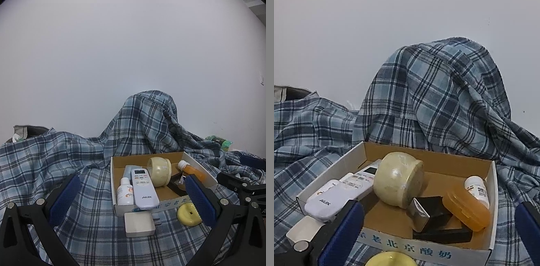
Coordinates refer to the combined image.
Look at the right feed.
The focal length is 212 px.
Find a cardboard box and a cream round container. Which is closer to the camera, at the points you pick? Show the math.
Cardboard box: pixel (424, 250), depth ≈ 19.5 cm
Cream round container: pixel (399, 180), depth ≈ 25.2 cm
Depths: 19.5 < 25.2
Answer: cardboard box
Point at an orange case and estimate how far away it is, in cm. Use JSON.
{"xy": [468, 207], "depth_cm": 22.8}
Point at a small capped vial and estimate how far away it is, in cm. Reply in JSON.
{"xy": [477, 187], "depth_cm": 28.4}
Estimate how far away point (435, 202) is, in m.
0.237
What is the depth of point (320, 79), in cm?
53.4
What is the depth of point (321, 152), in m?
0.365
